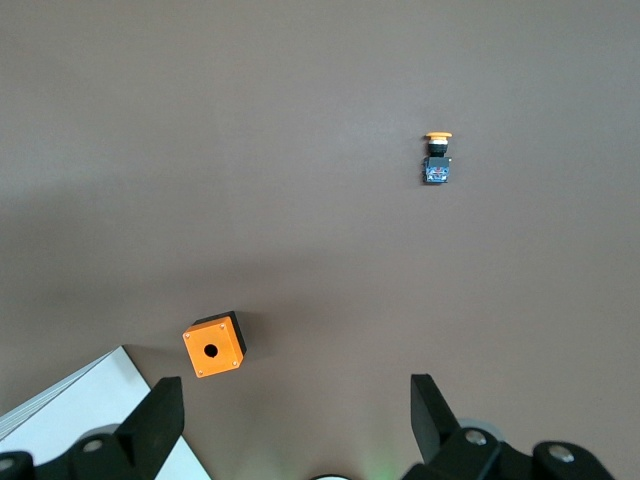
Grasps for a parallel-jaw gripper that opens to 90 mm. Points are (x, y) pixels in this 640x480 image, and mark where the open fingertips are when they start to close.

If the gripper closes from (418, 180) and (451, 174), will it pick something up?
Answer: Yes

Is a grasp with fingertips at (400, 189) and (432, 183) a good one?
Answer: No

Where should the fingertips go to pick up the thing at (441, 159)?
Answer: [[418, 156], [452, 159]]

